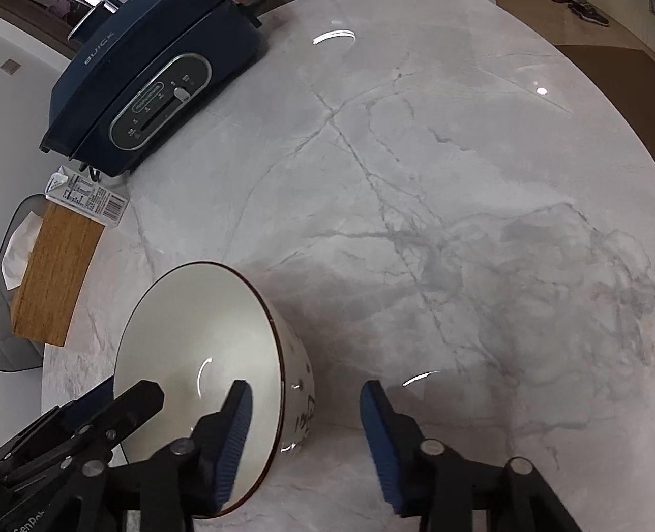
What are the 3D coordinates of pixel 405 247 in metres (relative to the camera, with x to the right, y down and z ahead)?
(0.041, -0.010, 0.163)

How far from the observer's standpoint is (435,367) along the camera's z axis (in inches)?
5.28

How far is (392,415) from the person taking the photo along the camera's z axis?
0.09 m

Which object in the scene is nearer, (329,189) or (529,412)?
(529,412)

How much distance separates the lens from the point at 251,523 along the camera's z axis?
5.26 inches

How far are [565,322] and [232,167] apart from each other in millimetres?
268

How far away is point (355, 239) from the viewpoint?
178 millimetres

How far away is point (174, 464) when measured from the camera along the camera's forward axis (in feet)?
0.20

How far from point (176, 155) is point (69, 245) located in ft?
0.66

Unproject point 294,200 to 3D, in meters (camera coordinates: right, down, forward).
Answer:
(-0.022, -0.045, 0.211)

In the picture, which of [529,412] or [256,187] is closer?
[529,412]

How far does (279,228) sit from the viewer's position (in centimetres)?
20.7

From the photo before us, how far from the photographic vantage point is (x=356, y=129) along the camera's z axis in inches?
8.40

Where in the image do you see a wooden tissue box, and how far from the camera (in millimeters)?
(48, 267), 300 millimeters

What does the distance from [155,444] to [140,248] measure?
22.7 cm

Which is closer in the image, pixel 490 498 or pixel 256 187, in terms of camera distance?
pixel 490 498

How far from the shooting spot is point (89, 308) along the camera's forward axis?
0.31 meters

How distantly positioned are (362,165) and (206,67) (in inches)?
10.43
